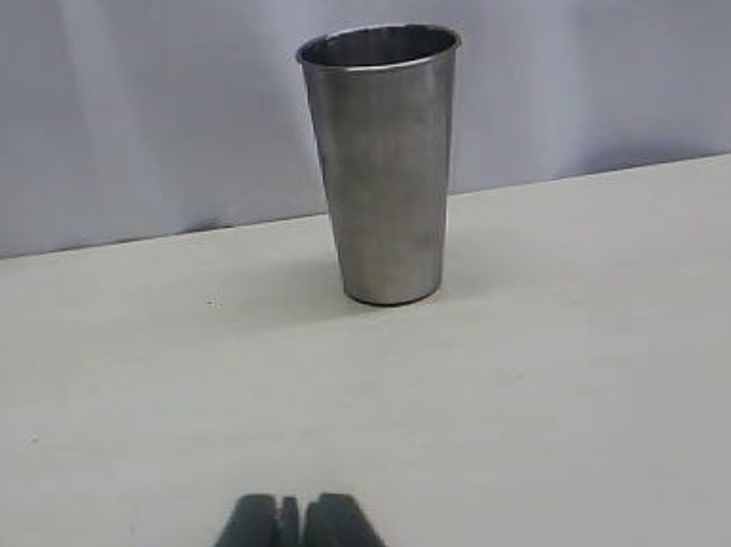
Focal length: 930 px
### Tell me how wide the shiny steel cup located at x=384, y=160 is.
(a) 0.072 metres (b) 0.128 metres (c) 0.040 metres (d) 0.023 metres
a

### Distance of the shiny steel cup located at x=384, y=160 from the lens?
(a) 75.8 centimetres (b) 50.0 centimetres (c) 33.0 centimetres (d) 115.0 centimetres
b

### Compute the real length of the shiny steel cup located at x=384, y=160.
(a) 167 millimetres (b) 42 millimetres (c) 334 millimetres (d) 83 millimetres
a

